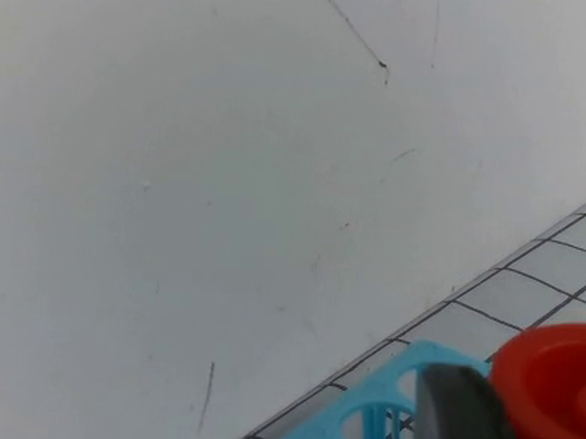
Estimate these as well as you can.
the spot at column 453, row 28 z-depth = 41.1 centimeters
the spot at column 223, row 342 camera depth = 34.9 centimeters
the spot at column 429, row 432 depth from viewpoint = 9.9 centimeters
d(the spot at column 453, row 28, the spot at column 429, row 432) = 33.5 centimeters
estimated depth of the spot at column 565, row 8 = 48.1 centimeters
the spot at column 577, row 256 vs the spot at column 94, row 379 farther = the spot at column 577, row 256
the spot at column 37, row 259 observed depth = 27.5 centimeters
